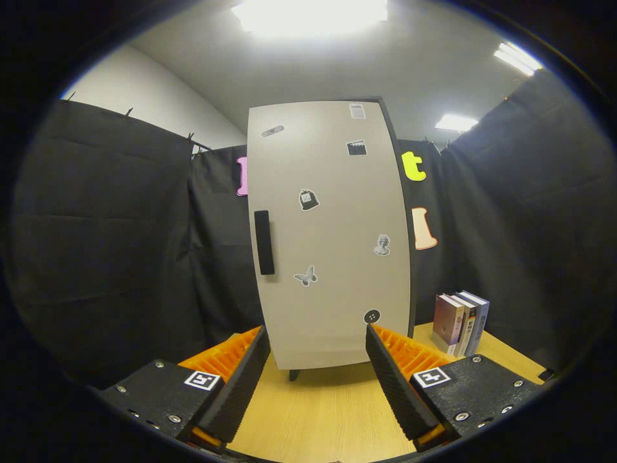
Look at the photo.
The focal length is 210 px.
The handle at pixel [263, 242] — depth?
The depth is 36 centimetres.

Say whether the surface at [192, 280] sits closer to the lens than the books at pixel [456, 323] does. Yes or no?
No.

How much farther off is the surface at [492, 256] than the surface at [463, 309]?
It's 34 centimetres farther away.

Is the surface at [449, 273] at less than 200 centimetres from the camera? Yes or no?
Yes.

Camera distance of the surface at [429, 251]?
Approximately 115 centimetres.

Which is nearer to the camera, would you say: the surface at [486, 177] or the surface at [431, 247]?
The surface at [486, 177].

How far is it from the handle at pixel [263, 242] over to the surface at [463, 309]?
Roughly 58 centimetres in a straight line.

how far is it the books at pixel [456, 323] to the surface at [486, 177]
roughly 94 centimetres

